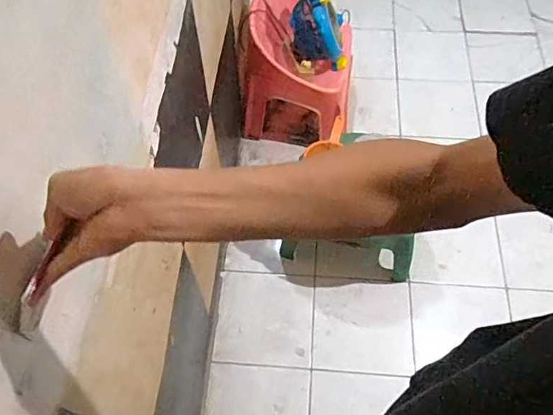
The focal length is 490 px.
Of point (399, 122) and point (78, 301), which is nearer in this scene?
point (78, 301)

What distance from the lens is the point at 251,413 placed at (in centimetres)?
131.7

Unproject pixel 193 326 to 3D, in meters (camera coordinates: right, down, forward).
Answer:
(-0.237, 0.341, 1.365)

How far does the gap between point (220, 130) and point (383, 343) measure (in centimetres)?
88.0

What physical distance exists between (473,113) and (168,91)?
120.0cm

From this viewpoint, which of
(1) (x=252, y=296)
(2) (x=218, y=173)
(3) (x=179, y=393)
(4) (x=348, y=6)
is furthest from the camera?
(4) (x=348, y=6)

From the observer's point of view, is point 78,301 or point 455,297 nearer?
point 78,301

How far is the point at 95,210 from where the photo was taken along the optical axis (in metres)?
0.351

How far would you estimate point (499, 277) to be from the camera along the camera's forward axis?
1.497m

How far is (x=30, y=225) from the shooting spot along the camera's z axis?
43.2 cm

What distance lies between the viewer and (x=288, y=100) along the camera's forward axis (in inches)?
63.37

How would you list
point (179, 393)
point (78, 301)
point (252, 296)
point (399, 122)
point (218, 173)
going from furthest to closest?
point (399, 122), point (252, 296), point (179, 393), point (78, 301), point (218, 173)

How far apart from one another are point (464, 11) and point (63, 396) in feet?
7.399

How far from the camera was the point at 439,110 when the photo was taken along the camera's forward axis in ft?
6.162

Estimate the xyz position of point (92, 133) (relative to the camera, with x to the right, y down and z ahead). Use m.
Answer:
(-0.209, -0.083, 0.553)

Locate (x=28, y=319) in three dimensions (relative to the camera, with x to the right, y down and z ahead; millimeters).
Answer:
(-227, 103, 434)

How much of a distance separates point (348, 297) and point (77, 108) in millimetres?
1130

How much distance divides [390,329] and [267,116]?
2.615 feet

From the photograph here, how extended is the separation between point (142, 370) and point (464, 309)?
1.063 m

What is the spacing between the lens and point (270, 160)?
1769 millimetres

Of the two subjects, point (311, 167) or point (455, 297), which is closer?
point (311, 167)

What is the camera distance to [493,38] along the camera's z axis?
79.31 inches

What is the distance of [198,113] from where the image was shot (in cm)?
126.2
